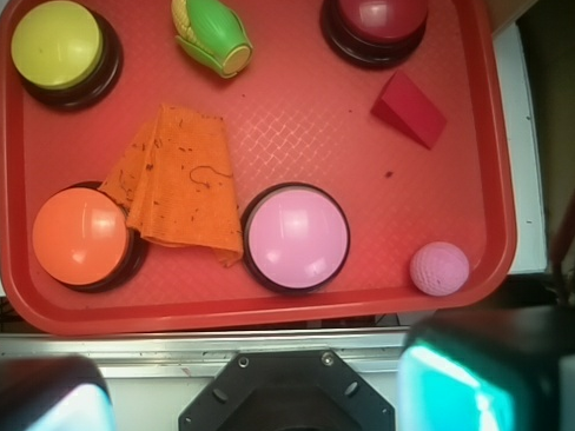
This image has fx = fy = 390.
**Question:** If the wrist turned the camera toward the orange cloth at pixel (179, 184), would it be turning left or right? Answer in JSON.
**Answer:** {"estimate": "left"}

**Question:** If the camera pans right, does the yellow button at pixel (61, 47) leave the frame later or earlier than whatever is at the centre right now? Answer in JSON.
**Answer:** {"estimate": "earlier"}

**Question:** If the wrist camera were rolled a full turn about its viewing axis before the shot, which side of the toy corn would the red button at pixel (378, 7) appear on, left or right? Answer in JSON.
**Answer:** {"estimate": "right"}

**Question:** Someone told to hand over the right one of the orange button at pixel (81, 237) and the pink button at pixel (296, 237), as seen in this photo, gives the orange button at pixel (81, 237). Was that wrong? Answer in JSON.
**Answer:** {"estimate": "yes"}

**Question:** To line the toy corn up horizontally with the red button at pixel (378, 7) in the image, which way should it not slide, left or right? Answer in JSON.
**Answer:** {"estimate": "left"}

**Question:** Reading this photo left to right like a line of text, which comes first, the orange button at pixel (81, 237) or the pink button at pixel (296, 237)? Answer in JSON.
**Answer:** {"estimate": "the orange button"}

